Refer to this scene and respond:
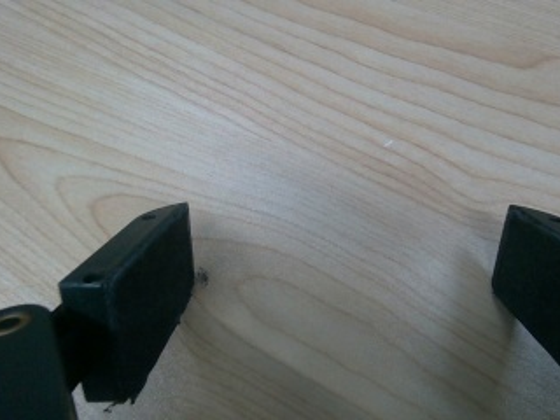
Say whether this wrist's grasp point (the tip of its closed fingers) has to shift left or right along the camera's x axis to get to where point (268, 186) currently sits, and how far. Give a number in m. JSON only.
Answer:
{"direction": "left", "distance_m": 0.020}

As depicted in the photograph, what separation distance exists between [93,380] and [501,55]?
16.0cm

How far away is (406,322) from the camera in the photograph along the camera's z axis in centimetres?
9.4

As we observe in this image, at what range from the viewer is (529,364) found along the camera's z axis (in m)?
0.09

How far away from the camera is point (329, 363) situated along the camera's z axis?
91mm

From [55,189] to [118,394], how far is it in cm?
7.8

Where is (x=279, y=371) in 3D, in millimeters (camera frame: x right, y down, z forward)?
(0, 39, 91)

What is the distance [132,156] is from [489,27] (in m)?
0.14

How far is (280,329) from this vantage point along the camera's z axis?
96 millimetres

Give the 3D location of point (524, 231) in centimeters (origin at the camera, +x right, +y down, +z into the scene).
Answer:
(5.1, 0.5, 7.6)

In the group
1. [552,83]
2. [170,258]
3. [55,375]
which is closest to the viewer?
[55,375]

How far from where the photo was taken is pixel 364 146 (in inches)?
4.76

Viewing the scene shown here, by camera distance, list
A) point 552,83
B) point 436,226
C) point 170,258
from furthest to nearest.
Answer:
point 552,83 > point 436,226 > point 170,258

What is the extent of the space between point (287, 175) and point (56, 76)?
0.318ft

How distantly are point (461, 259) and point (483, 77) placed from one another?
0.238 feet

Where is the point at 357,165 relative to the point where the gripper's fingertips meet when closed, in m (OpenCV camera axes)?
(0.008, -0.020, 0.006)

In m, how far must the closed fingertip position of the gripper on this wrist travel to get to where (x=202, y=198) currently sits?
0.04

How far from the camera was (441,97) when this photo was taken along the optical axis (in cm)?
12.8

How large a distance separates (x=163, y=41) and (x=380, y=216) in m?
0.11

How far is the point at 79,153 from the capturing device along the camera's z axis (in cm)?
12.7

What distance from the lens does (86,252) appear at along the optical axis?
110 millimetres

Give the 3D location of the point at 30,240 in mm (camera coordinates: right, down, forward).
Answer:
(-71, 9, 113)

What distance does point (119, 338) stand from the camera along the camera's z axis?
0.209ft

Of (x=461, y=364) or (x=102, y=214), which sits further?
(x=102, y=214)

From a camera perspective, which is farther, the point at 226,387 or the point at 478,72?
the point at 478,72

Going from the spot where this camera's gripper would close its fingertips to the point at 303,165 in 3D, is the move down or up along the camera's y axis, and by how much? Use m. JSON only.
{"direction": "up", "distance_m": 0.020}
